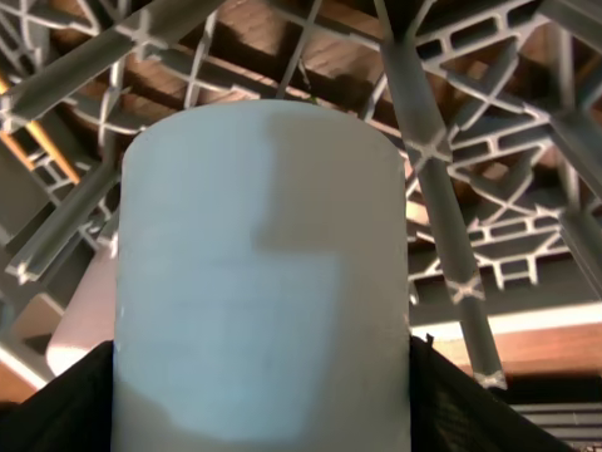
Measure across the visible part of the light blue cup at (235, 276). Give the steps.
Real size: about 6.0 cm
Edge pixels: (118, 276), (406, 276)
Apparent size = 406 - 118 = 288 px
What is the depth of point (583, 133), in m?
0.148
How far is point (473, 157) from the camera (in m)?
0.177
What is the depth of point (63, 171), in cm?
23.1
